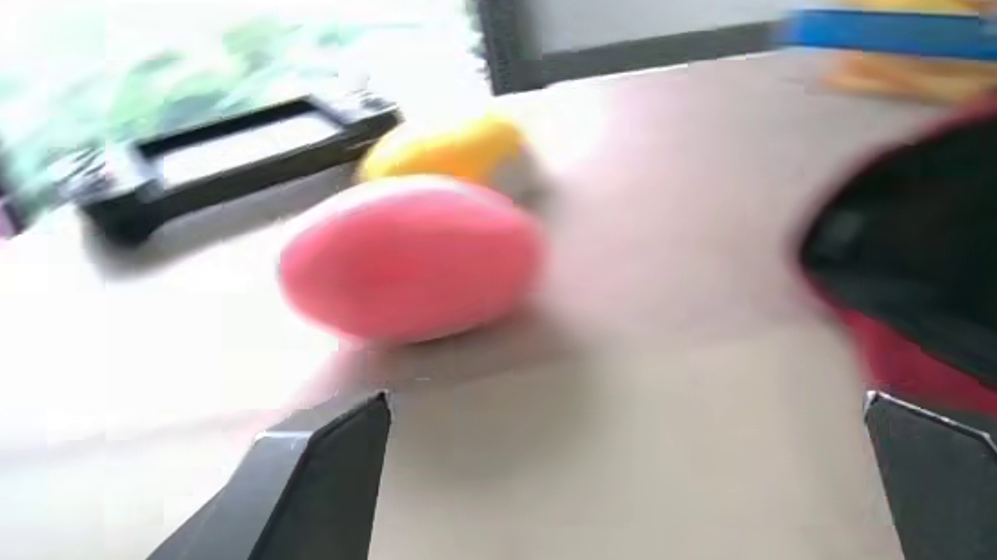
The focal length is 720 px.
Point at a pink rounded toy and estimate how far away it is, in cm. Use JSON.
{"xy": [412, 259], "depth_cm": 24.5}
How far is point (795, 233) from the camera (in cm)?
30.1
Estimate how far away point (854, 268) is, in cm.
27.4
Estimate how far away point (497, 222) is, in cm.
25.1
